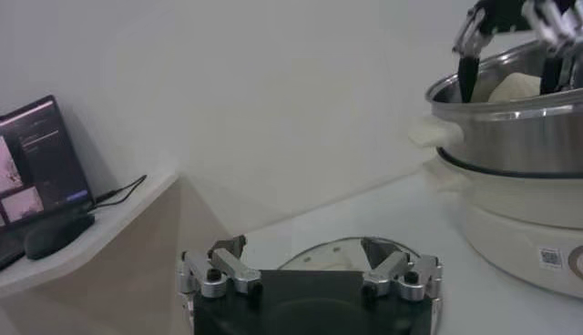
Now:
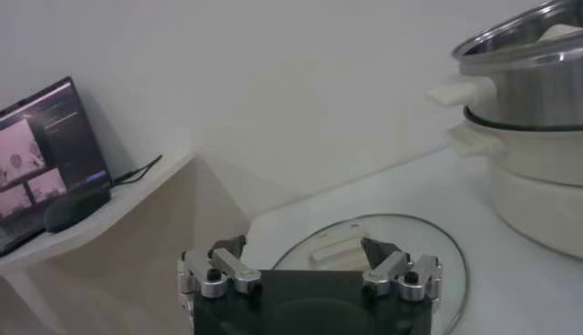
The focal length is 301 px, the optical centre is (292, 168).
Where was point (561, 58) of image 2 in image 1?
[517, 116]
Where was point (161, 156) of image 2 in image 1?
[146, 176]
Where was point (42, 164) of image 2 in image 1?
[18, 182]
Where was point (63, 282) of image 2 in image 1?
[35, 304]
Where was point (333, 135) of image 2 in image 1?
[316, 157]
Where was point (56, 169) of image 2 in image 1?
[33, 188]
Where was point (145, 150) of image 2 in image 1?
[129, 170]
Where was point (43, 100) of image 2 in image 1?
[22, 118]
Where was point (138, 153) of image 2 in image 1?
[121, 173]
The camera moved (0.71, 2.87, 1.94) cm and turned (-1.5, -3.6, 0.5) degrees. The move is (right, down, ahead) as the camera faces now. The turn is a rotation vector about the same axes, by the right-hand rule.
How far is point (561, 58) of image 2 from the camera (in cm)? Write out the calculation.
In image 1: (517, 116)
Lens distortion: small
With the camera's turn undone = (517, 116) rotated by (1.5, 3.6, -0.5) degrees = (549, 103)
Disparity in y = 103 − 58 = 45 px
Pixels from centre = 103 − 168 = -65 px
Depth = (focal length × move down − pixels from centre × move ahead) ÷ disparity = (301 × 2.87 − (-65) × 1.94) ÷ 45 = (863.87 − (-126.1)) ÷ 45 = 989.97 ÷ 45 = 22.0 cm
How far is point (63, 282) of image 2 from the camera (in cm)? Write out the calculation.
In image 1: (35, 304)
Lens distortion: small
With the camera's turn undone = (35, 304) rotated by (1.5, 3.6, -0.5) degrees = (70, 290)
Disparity in y = 290 − 282 = 8 px, too small to triangulate
Depth by eye ≈ 84.9 cm
